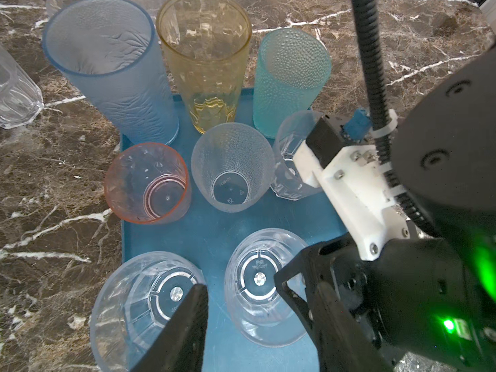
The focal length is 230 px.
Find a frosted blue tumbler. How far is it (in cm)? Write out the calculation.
Location: (101, 40)
Edges: (90, 101), (156, 35)
Apparent size = sqrt((156 - 90)^2 + (101 - 35)^2) = 93 px
Physical size: about 7.9 cm
Distance = focal length * physical size / apparent size = 230 * 7.9 / 93 = 19.5 cm
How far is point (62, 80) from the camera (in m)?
0.321
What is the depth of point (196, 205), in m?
0.288
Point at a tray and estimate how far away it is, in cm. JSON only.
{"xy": [205, 237], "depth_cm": 27.7}
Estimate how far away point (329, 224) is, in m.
0.306
